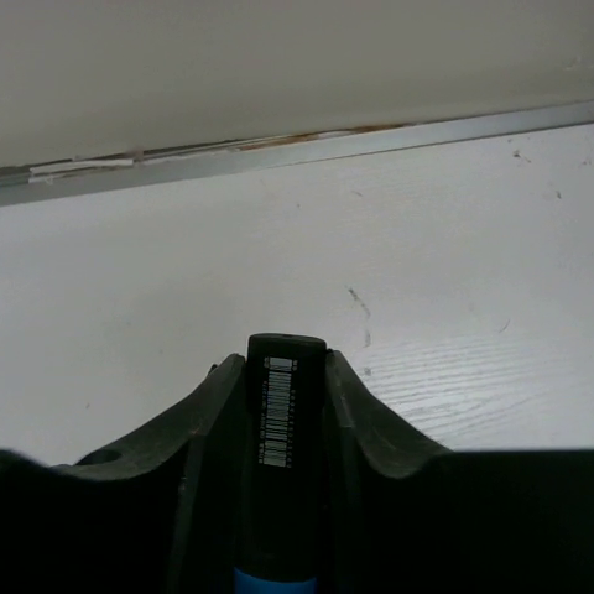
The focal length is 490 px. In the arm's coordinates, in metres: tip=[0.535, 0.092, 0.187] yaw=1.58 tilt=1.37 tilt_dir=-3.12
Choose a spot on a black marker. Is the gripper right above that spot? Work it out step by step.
Black marker: pixel (280, 408)
Spot straight below the gripper: (287, 363)
Error right in the picture ≈ 0.000 m
Error up in the picture ≈ -0.018 m
Picture right, in the arm's axes = (cos(yaw), sin(yaw)) = (cos(1.58), sin(1.58)) = (-0.009, 1.000)
Picture up, in the arm's axes = (-sin(yaw), cos(yaw)) = (-1.000, -0.009)
Move = error right × picture right + error up × picture up = 0.000 × (-0.009, 1.000) + (-0.018) × (-1.000, -0.009) = (0.018, 0.000) m
Target = tip + move = (0.535, 0.092) + (0.018, 0.000) = (0.553, 0.092) m
Length of the move = √(0.018² + 0.000²) = 0.018 m
Lined up (within 0.02 m)? 0.018 < 0.02, so yes
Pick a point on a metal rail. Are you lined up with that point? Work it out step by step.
Metal rail: pixel (339, 139)
Spot straight below the gripper: (287, 363)
Error right in the picture ≈ 0.030 m
Error up in the picture ≈ 0.252 m
Picture right, in the arm's axes = (cos(yaw), sin(yaw)) = (cos(1.58), sin(1.58)) = (-0.009, 1.000)
Picture up, in the arm's axes = (-sin(yaw), cos(yaw)) = (-1.000, -0.009)
Move = error right × picture right + error up × picture up = 0.030 × (-0.009, 1.000) + 0.252 × (-1.000, -0.009) = (-0.252, 0.028) m
Target = tip + move = (0.535, 0.092) + (-0.252, 0.028) = (0.283, 0.120) m
Length of the move = √((-0.252)² + 0.028²) = 0.254 m
Lined up (within 0.02 m)? 0.254 ≥ 0.02, so no
